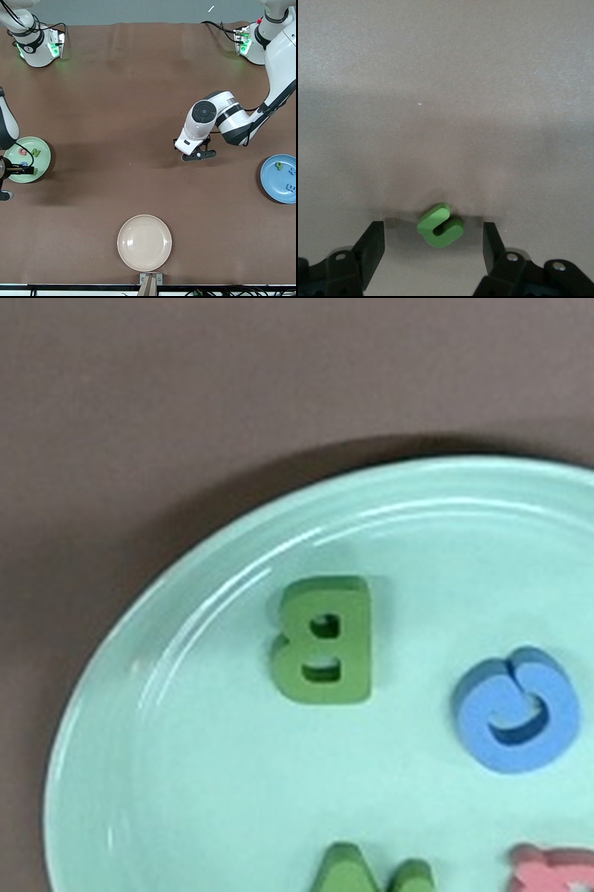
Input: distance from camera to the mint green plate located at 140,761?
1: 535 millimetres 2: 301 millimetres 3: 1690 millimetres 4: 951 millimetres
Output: 2
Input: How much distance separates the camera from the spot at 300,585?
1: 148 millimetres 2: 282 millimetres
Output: 2
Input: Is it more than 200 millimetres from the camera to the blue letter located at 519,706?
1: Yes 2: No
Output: 1
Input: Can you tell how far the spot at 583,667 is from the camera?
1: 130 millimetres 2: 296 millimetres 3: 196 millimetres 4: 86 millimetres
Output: 2
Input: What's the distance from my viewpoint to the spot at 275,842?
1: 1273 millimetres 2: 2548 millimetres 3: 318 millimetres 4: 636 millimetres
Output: 3
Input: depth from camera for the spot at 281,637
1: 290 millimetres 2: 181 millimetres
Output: 1
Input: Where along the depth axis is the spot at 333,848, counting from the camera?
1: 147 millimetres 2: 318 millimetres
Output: 2
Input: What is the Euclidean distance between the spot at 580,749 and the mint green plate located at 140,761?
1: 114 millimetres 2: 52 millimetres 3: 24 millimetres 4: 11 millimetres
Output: 1
